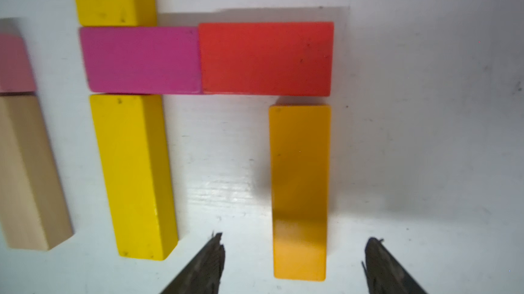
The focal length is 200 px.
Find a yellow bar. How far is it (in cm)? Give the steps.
Location: (128, 117)
Edges: (125, 95), (144, 258)
Size in pixels = √((144 − 125)² + (258 − 95)²) = 164 px
Actual size ≈ 8.9 cm
Depth = focal length × actual size / size in pixels = 200 × 8.9 / 164 = 10.9 cm
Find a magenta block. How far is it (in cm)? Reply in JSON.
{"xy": [138, 60], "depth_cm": 9.9}
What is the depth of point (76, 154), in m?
0.128
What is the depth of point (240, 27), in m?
0.090
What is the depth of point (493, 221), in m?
0.114
